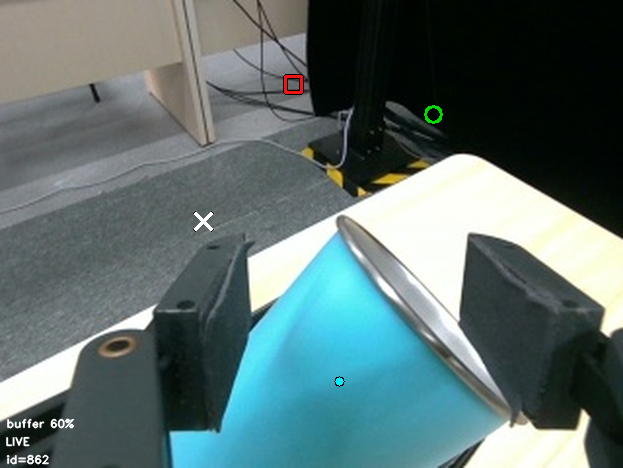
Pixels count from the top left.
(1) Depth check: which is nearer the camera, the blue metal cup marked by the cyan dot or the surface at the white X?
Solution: the blue metal cup marked by the cyan dot
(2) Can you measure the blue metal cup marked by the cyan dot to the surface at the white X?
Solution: 1.23 metres
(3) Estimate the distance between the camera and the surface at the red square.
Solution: 1.94 metres
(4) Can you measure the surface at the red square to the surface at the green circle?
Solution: 0.83 metres
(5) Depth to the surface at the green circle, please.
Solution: 1.32 metres
